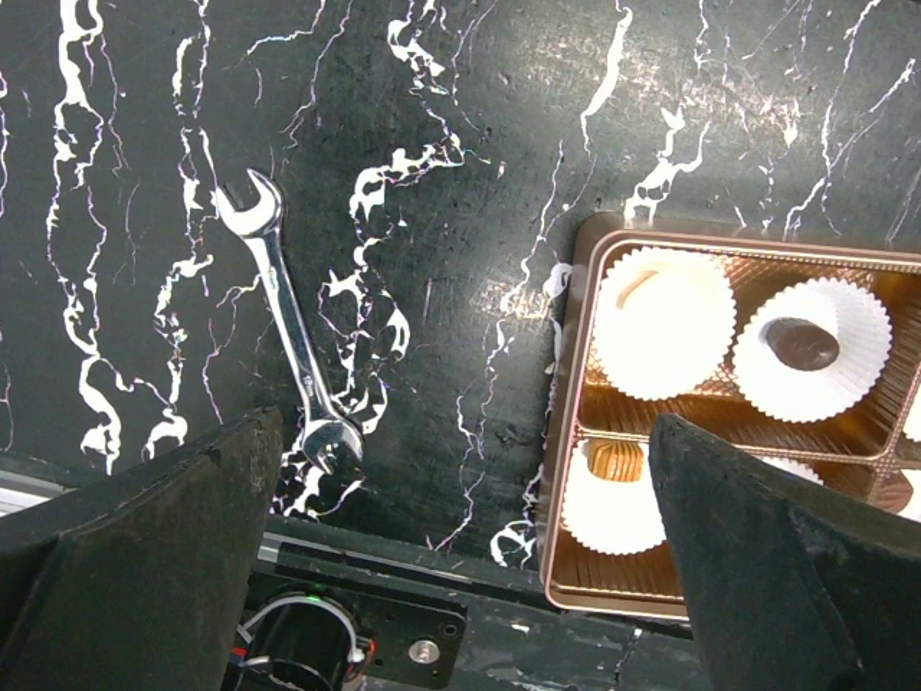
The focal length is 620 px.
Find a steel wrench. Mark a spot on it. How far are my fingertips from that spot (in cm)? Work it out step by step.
Where the fingertips would meet: pixel (462, 425), depth ≈ 14.9 cm
Steel wrench: pixel (333, 438), depth ≈ 36.3 cm
Forward = object depth - fingertip depth = 36.3 - 14.9 = 21.4 cm
Right of the fingertips ≈ -7.9 cm
Down from the fingertips ≈ 3.3 cm
Distance = sqrt(forward^2 + right^2 + down^2) = sqrt(21.4^2 + (-7.9)^2 + 3.3^2) = 23.0 cm
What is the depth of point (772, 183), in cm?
30.6
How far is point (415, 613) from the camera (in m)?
0.407
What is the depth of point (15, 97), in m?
0.303
